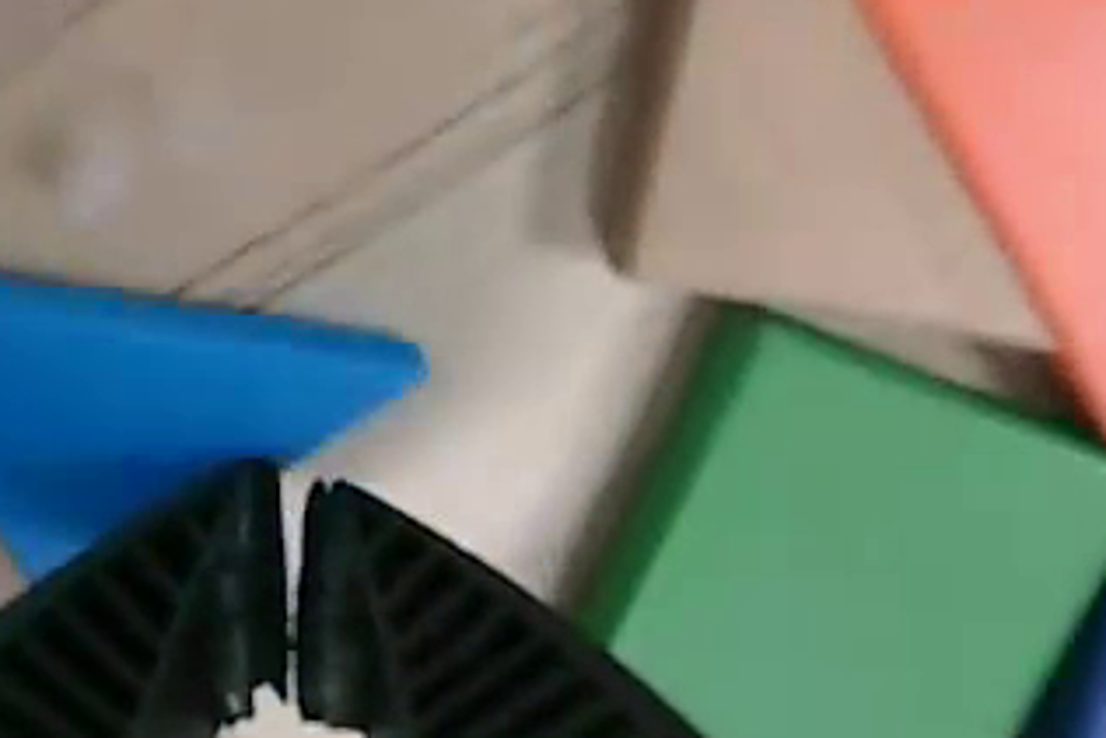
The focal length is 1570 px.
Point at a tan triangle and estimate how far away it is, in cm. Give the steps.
Pixel: (785, 176)
Endpoints: (612, 222), (886, 67)
Apparent size = √((886 - 612)² + (222 - 67)²) = 315 px
Real size ≈ 2.3 cm
Distance from the camera = focal length · real size / apparent size = 1570 · 2.3 / 315 = 11.5 cm
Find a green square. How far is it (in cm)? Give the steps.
Pixel: (855, 568)
Endpoints: (645, 475), (1048, 671)
Apparent size = √((1048 - 645)² + (671 - 475)²) = 448 px
Real size ≈ 3.6 cm
Distance from the camera = focal length · real size / apparent size = 1570 · 3.6 / 448 = 12.6 cm
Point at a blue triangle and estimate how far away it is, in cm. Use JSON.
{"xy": [71, 410], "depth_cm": 12.5}
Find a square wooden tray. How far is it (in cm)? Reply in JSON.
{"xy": [288, 43], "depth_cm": 12.1}
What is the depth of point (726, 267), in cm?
12.1
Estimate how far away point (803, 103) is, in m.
0.118
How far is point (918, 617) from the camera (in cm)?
12.7
